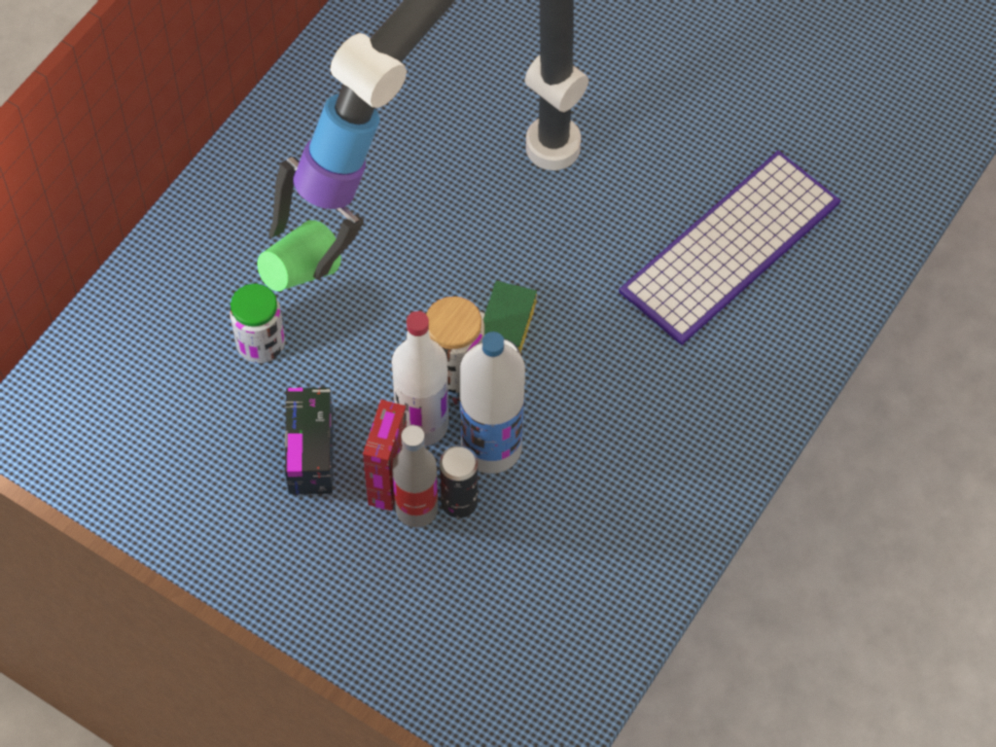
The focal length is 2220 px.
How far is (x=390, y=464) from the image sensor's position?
3.051 meters

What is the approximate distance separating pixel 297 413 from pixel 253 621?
30.0 centimetres

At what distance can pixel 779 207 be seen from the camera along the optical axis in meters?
3.398

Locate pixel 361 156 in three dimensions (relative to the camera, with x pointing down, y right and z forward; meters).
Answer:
(-0.279, -0.175, 2.850)

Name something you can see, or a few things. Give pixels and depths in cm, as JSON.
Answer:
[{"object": "can", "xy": [458, 481], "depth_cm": 305.3}, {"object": "jar", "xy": [257, 323], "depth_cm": 317.7}]

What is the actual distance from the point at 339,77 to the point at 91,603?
2.603 feet

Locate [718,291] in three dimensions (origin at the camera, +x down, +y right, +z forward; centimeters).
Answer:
(-12.3, 33.0, 332.6)

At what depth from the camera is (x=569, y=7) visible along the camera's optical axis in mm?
3112

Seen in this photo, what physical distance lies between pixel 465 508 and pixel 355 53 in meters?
0.710

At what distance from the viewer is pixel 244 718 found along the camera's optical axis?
9.838 feet

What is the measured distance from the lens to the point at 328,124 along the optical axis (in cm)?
281.5

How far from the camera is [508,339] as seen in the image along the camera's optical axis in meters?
3.261

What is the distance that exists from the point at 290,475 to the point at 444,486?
0.222 meters

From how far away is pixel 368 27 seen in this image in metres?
3.573

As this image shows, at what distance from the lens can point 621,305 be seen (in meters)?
3.332

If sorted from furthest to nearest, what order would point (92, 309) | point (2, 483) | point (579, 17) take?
point (579, 17) → point (92, 309) → point (2, 483)

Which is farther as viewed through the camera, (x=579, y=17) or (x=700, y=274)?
(x=579, y=17)
